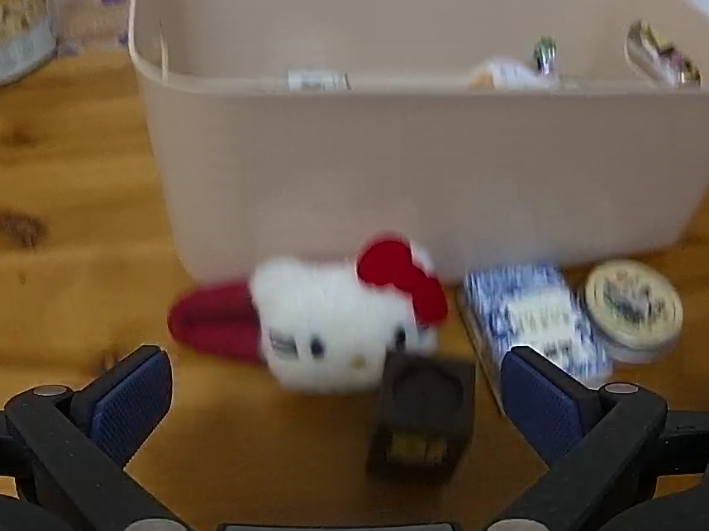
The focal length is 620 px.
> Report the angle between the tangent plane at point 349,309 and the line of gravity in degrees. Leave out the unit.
59
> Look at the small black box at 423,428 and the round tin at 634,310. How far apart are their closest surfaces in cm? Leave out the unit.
7.9
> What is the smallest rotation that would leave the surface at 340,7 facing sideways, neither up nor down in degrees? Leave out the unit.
4
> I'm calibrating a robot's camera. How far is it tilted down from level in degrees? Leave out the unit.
46
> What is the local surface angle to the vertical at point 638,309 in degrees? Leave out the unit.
88
